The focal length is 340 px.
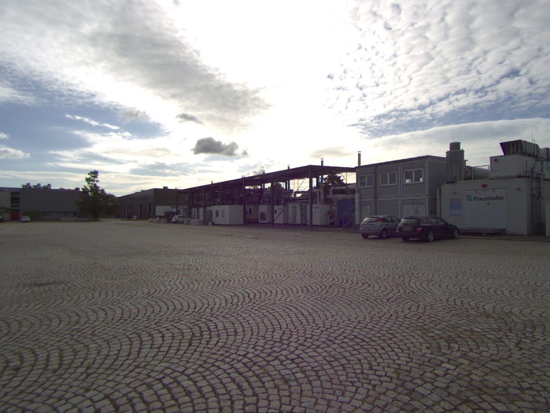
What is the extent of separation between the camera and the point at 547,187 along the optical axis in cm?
2351

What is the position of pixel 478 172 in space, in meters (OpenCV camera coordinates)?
(16.07, -2.56, 26.55)

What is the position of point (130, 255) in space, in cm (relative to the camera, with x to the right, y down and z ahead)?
(-479, 156, 1125)

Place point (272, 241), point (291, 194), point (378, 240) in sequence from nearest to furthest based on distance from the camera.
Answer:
point (272, 241) < point (378, 240) < point (291, 194)

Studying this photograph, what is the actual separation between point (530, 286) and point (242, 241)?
1354 cm

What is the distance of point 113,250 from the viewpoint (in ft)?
42.1

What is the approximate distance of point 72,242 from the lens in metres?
16.8

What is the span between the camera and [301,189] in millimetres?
47859

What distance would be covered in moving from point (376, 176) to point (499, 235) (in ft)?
39.6

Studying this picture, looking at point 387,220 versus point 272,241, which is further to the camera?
point 387,220

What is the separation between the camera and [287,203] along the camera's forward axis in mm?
45726

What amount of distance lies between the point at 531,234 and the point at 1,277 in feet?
79.7

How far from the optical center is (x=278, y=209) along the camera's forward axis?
4750 centimetres

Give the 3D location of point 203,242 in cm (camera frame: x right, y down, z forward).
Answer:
(-359, 173, 1707)

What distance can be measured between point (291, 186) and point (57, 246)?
1644 inches

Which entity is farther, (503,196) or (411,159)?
(411,159)

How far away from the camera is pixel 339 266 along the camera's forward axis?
334 inches

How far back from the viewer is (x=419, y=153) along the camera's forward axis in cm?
2681

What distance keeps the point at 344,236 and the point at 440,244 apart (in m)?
6.81

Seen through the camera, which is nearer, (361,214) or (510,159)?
(510,159)

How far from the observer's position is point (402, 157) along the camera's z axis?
28.0 m

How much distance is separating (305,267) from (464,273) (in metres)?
3.65

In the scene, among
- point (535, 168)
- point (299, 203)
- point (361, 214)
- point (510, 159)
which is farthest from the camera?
point (299, 203)
